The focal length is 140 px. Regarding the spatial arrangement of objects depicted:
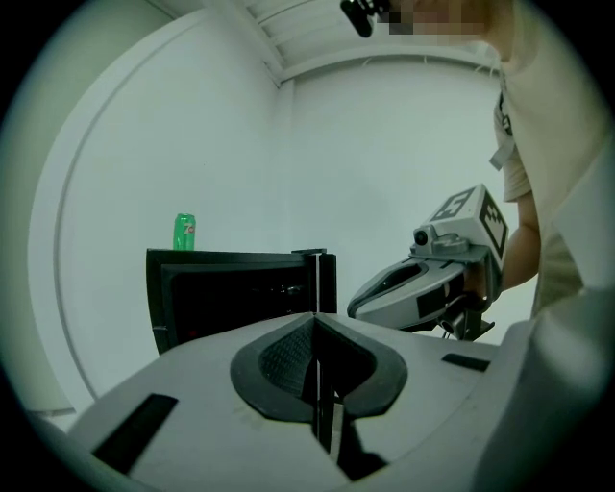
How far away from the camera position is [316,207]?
2.648ft

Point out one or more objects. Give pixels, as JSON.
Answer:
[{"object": "fridge", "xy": [240, 288]}]

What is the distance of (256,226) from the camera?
2.644ft

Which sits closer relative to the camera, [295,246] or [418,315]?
[418,315]

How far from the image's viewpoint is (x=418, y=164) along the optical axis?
64.9cm

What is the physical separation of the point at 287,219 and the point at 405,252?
2.178 ft

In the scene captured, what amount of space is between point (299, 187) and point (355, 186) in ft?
1.080

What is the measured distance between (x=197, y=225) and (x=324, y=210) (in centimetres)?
61.9

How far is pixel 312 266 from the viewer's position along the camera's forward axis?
1.333 feet

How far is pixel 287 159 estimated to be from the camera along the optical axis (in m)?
0.885

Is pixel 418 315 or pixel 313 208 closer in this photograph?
pixel 418 315

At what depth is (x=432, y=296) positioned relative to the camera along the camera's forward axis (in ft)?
0.308

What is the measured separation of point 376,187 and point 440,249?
2.296 ft

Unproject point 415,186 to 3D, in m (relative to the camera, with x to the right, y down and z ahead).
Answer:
(0.565, -0.319, 0.648)

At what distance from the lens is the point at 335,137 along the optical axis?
2.666 feet

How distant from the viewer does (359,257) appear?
2.329ft

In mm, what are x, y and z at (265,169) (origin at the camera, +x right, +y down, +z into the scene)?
(-298, -514, 884)

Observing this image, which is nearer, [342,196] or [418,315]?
[418,315]
